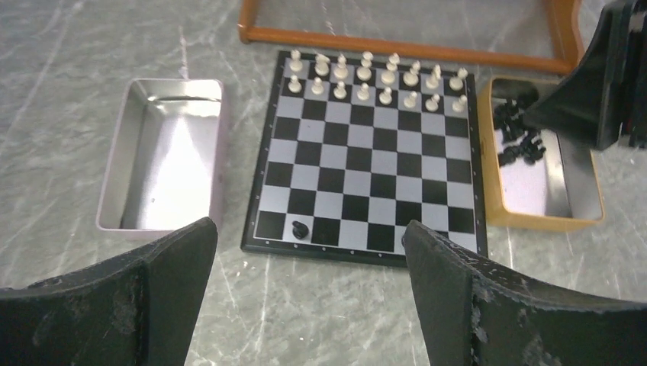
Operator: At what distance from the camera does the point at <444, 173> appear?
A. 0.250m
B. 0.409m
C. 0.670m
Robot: B.
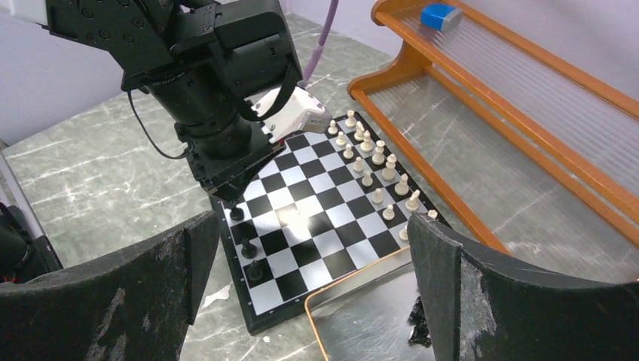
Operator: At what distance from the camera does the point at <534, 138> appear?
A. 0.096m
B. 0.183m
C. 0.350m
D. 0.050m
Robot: C.
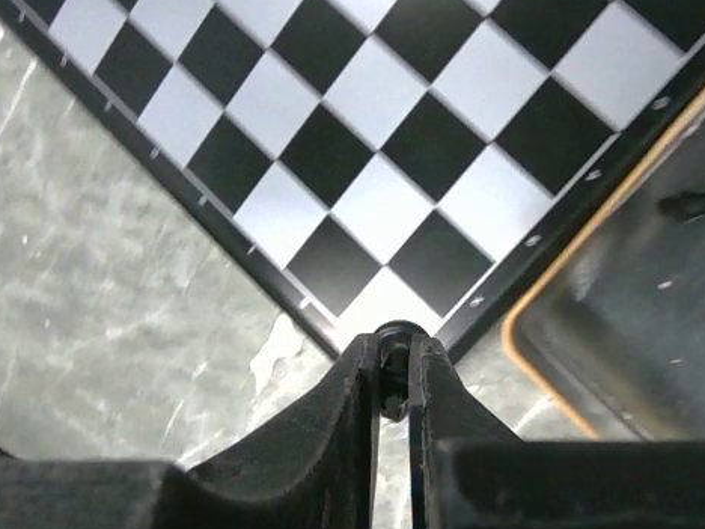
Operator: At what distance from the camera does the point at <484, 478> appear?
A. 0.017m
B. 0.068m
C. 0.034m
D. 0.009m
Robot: C.
